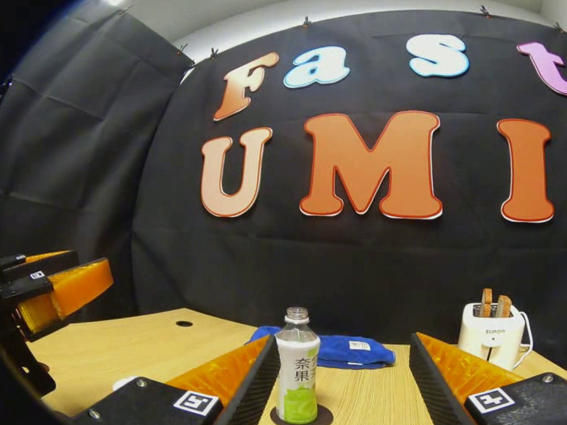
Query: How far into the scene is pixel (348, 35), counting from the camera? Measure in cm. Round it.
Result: About 70cm from the camera.
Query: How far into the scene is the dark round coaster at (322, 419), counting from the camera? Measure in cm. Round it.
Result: About 24cm from the camera.
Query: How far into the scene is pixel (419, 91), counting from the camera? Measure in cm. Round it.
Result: About 53cm from the camera.
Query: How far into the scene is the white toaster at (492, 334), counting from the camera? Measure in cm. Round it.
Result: About 25cm from the camera.
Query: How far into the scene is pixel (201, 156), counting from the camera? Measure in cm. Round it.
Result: About 89cm from the camera.
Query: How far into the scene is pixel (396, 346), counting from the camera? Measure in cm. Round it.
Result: About 49cm from the camera.
